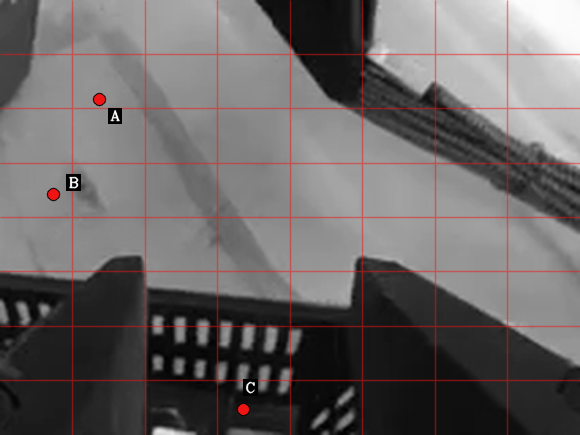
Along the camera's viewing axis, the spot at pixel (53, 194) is thirteen inches out.
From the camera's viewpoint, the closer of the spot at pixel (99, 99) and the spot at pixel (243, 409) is the spot at pixel (243, 409).
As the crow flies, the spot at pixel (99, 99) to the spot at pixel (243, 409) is six inches.
